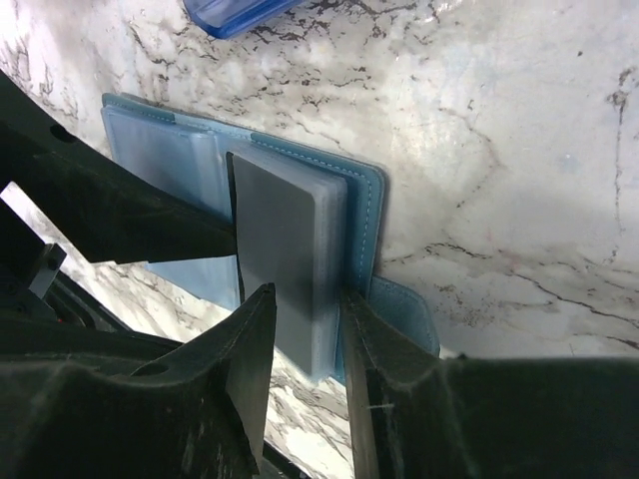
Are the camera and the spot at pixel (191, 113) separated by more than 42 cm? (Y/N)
N.
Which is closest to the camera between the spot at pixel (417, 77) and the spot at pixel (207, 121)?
spot at pixel (417, 77)
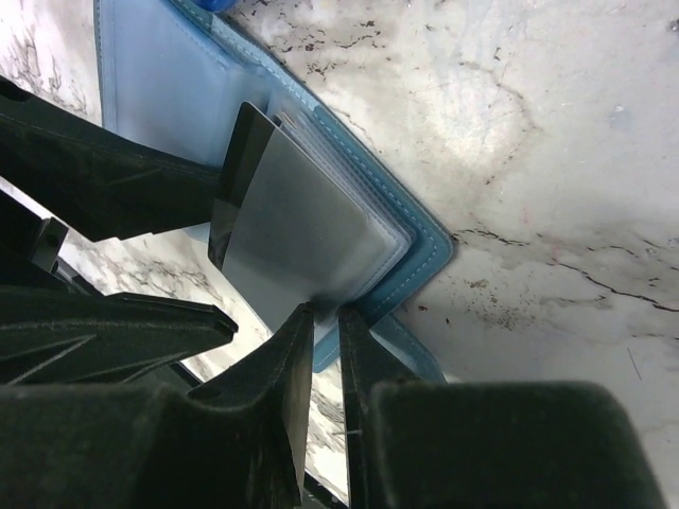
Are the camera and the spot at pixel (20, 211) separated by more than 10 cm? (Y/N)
Y.
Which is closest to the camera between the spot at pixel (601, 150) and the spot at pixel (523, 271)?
spot at pixel (601, 150)
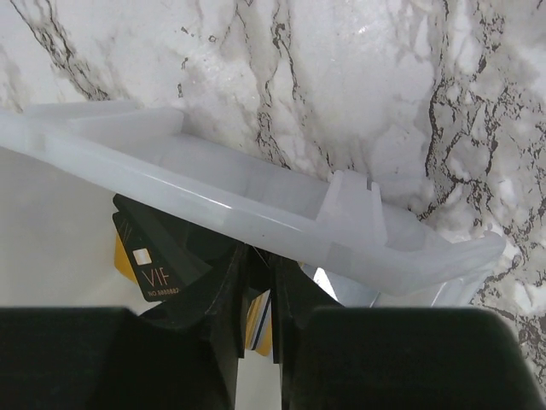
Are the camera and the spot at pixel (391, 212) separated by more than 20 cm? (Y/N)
N.
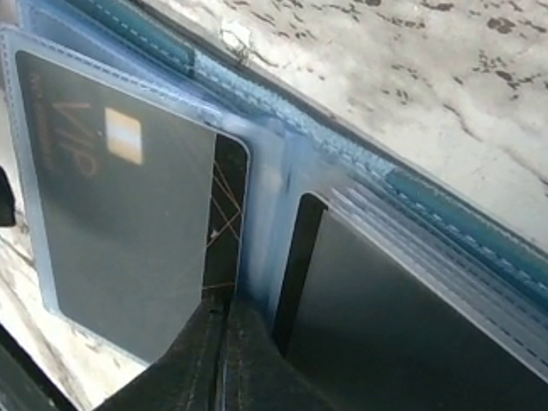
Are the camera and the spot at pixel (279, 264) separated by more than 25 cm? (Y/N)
N.
